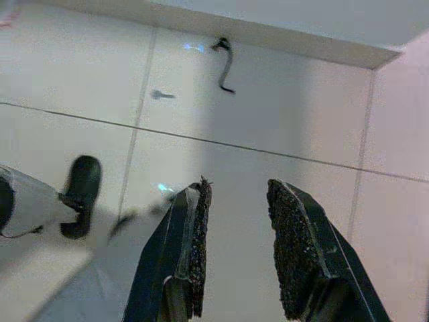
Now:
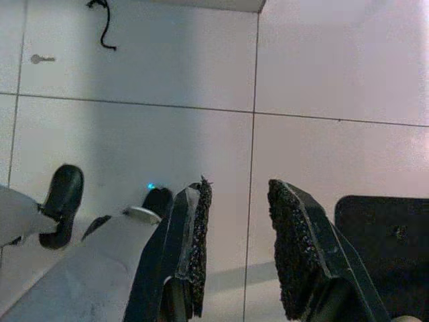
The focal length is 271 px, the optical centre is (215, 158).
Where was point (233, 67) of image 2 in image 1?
[344, 122]
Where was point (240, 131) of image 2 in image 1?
[345, 186]
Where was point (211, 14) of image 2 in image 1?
[327, 66]
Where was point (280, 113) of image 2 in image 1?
[385, 172]
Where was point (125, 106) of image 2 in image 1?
[236, 150]
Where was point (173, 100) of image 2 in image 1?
[283, 149]
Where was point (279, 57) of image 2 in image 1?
[389, 116]
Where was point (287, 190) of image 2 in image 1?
on the gripper
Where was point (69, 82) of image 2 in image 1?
[185, 120]
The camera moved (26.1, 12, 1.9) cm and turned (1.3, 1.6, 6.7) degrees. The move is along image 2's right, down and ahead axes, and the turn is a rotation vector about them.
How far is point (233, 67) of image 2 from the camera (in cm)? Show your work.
Same point in image 1: (344, 122)
Lens distortion: small
With the camera's turn undone = (344, 122) rotated by (-1.3, -1.6, -6.7) degrees = (330, 115)
Shift in x = 330 - 233 = 97 px
Pixels from centre = 330 - 215 = 115 px
Depth = (focal length * move right - pixels from centre * move ahead) / shift = (271 * 26.1 - 115 * 1.9) / 97 = (7073.1 - 218.5) / 97 = 6854.6 / 97 = 70.7 cm
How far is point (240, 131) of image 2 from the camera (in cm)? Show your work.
Same point in image 1: (345, 186)
Lens distortion: small
With the camera's turn undone = (345, 186) rotated by (-1.3, -1.6, -6.7) degrees = (339, 177)
Shift in x = 339 - 240 = 99 px
Pixels from centre = 339 - 215 = 124 px
Depth = (focal length * move right - pixels from centre * move ahead) / shift = (271 * 26.1 - 124 * 1.9) / 99 = (7073.1 - 235.6) / 99 = 6837.5 / 99 = 69.1 cm
